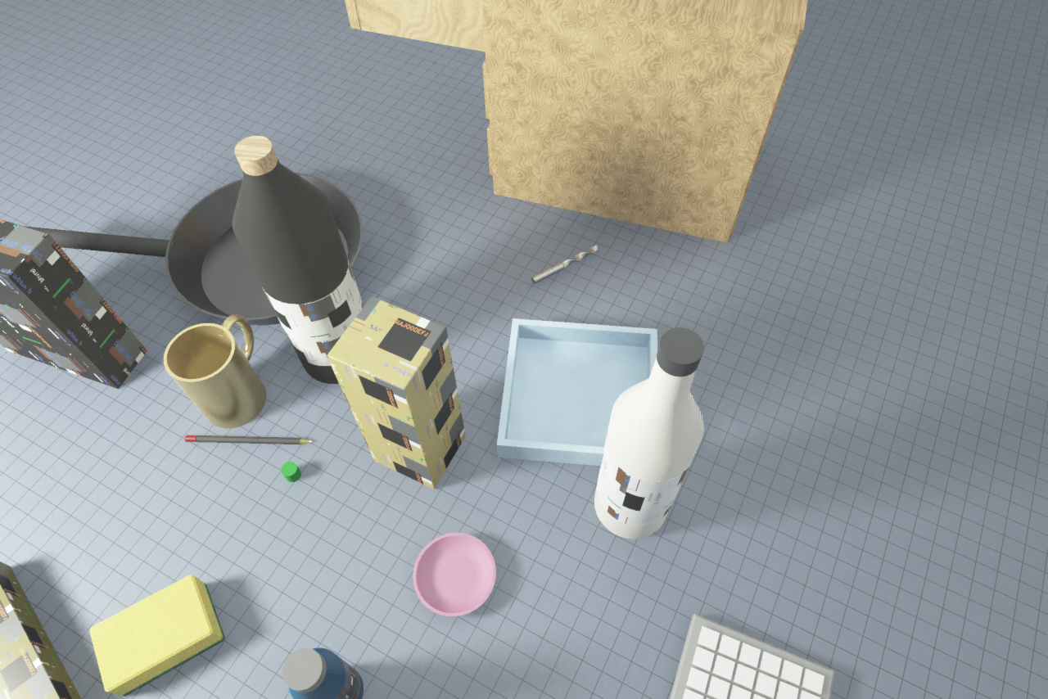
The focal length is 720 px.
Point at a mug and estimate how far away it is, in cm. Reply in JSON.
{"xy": [225, 387], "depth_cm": 73.6}
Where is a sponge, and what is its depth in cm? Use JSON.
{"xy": [155, 636], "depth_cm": 64.6}
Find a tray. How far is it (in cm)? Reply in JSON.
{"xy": [567, 387], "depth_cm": 81.6}
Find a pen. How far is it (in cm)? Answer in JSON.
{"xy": [246, 439], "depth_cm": 78.0}
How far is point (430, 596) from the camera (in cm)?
68.9
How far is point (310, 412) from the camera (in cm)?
80.6
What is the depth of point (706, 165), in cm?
84.2
